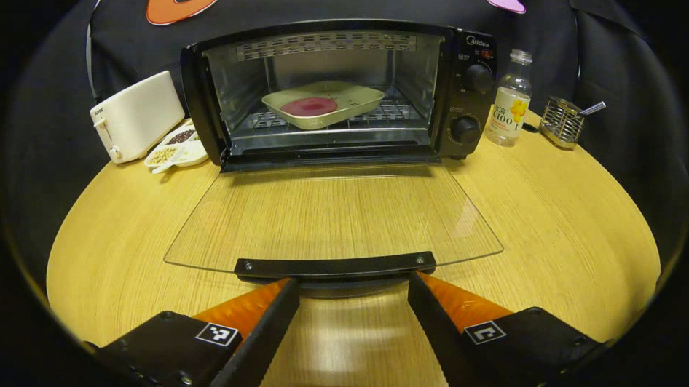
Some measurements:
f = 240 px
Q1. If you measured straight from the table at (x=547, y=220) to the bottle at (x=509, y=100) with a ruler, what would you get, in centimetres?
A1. That's roughly 20.2 centimetres.

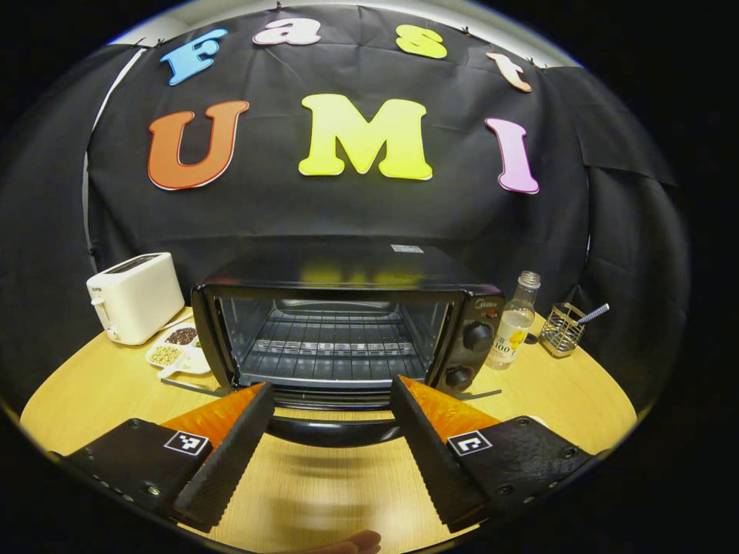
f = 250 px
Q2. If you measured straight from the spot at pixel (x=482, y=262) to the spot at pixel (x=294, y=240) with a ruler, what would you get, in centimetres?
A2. That's roughly 51.2 centimetres.

